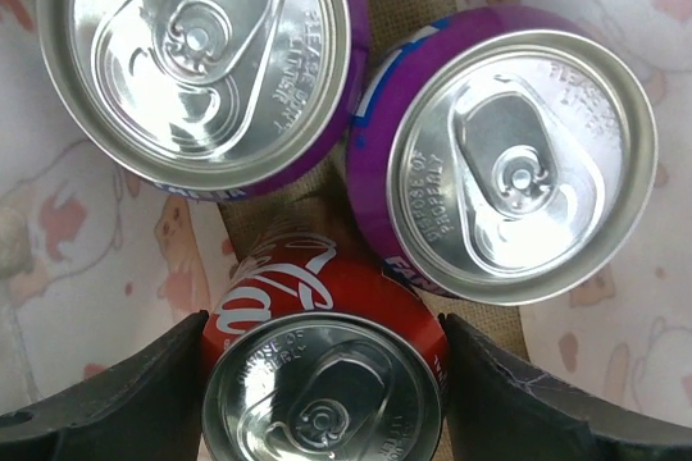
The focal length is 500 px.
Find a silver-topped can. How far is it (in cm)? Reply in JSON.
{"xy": [213, 77], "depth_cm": 9.1}
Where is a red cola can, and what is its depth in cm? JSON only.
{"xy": [324, 352], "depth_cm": 10.6}
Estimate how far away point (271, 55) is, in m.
0.090
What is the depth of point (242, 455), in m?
0.112
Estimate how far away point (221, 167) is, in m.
0.098
